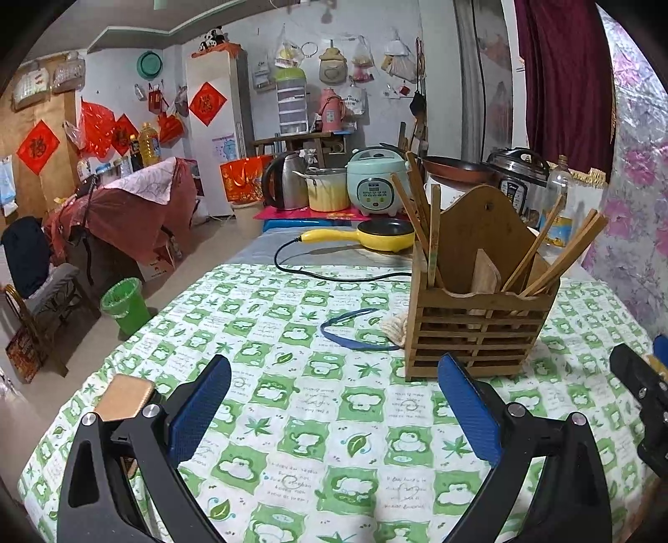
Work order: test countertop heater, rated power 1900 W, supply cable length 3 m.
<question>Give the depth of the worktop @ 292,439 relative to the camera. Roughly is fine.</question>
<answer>Its depth is about 203 mm.</answer>
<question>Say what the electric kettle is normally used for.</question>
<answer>It is used for boiling water.</answer>
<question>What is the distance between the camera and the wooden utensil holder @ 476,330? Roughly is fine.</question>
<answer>215 mm.</answer>
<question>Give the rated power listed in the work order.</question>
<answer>1900 W</answer>
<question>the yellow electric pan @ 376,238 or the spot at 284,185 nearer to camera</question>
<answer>The yellow electric pan @ 376,238 is closest.</answer>
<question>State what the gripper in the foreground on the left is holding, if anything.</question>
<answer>The gripper isn't holding anything between its jaws.</answer>
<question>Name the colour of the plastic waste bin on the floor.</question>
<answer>Green</answer>
